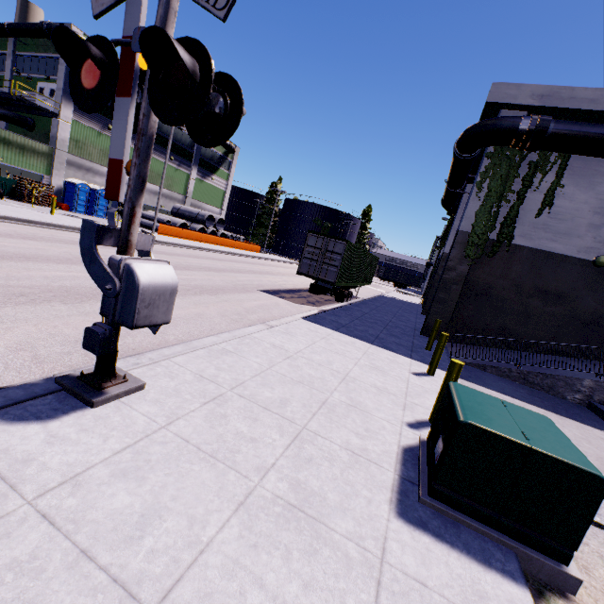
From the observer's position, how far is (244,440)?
3541mm

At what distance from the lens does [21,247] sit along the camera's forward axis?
1055cm

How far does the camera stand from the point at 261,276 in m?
20.9

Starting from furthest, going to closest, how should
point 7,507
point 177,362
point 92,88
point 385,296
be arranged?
1. point 385,296
2. point 177,362
3. point 92,88
4. point 7,507

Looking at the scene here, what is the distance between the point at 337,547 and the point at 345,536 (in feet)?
0.51

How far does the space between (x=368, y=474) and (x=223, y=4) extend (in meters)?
4.98

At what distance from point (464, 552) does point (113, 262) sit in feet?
14.7

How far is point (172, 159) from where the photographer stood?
3753 cm

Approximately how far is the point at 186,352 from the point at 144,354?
0.70 meters

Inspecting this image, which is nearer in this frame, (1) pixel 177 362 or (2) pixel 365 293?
(1) pixel 177 362

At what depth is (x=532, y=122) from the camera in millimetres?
11031

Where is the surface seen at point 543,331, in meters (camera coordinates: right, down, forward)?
(10.16, 1.25, 12.72)

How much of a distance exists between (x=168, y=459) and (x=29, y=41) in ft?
138

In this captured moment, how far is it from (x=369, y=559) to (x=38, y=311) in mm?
7014

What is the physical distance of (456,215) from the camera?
72.3ft

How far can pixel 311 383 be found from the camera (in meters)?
5.57

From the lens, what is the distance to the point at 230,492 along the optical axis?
2.79m

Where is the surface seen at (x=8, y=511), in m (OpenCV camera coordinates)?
(-2.07, 1.47, 2.13)

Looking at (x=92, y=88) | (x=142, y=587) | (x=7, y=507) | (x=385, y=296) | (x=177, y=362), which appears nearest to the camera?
(x=142, y=587)

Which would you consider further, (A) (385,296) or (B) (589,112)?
(A) (385,296)

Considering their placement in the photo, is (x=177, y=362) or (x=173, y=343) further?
(x=173, y=343)

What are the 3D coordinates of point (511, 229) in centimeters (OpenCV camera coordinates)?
(894, -307, 1285)

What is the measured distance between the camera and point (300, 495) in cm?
297
